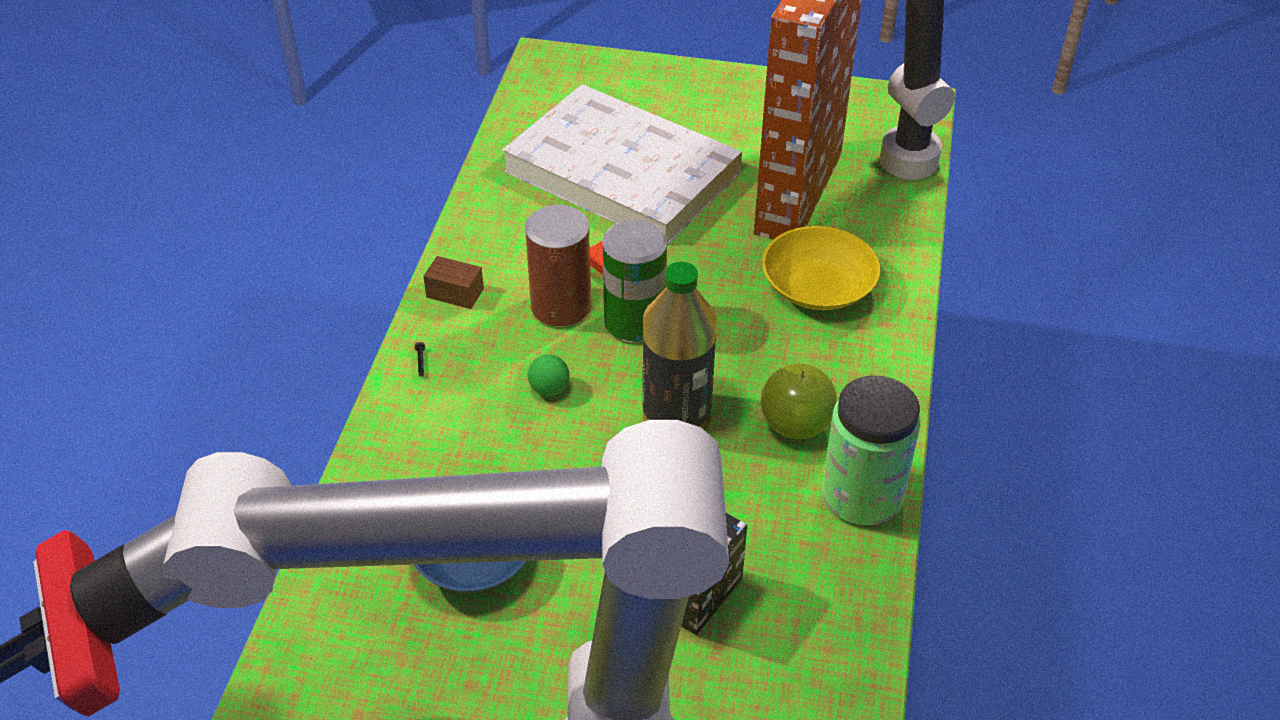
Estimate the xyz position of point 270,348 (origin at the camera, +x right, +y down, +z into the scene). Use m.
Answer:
(-0.626, -0.019, 2.426)

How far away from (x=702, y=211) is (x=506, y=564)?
1.777ft

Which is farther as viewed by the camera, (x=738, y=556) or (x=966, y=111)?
(x=966, y=111)

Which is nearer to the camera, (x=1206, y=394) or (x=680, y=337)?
(x=680, y=337)

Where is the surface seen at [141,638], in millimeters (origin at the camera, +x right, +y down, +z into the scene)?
(-708, 395, 2032)

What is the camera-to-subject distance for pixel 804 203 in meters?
1.60

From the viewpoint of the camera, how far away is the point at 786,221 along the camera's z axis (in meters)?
1.61

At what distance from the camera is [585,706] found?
3.569 ft

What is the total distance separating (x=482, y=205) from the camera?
167.7 cm

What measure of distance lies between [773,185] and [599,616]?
2.303 feet

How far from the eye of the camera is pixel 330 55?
3017 millimetres

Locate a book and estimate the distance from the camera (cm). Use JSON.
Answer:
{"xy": [622, 161], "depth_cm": 168.1}

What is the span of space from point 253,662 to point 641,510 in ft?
1.73

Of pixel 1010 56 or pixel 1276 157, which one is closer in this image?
pixel 1276 157

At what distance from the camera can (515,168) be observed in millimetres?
1705

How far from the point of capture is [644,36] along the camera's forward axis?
10.071ft

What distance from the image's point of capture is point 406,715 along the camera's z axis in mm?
1218

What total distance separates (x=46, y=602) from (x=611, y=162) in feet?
2.77
